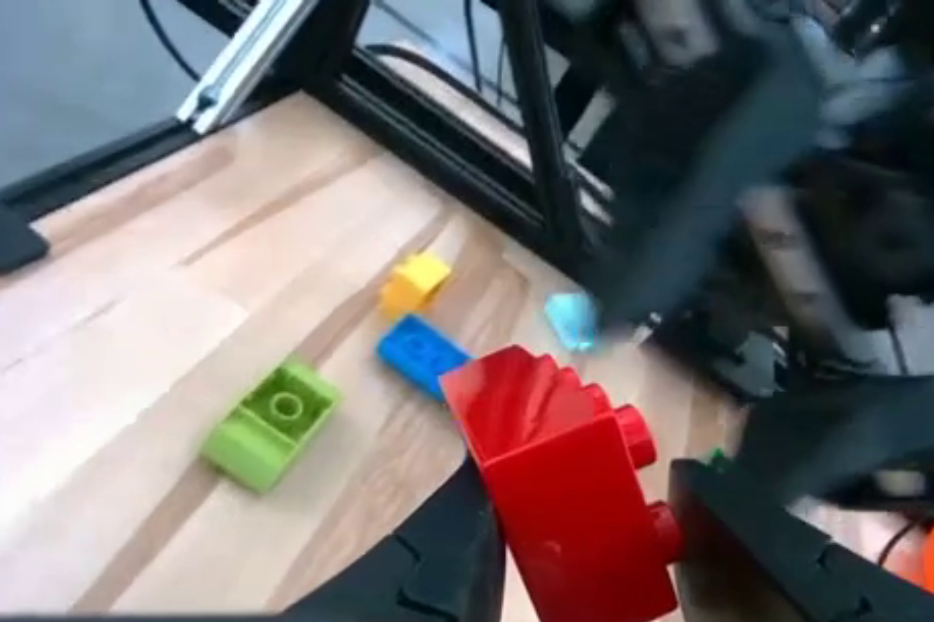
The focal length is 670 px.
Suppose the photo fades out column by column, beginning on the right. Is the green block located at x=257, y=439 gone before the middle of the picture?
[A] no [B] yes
A
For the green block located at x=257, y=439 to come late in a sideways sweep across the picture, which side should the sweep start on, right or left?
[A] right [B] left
A
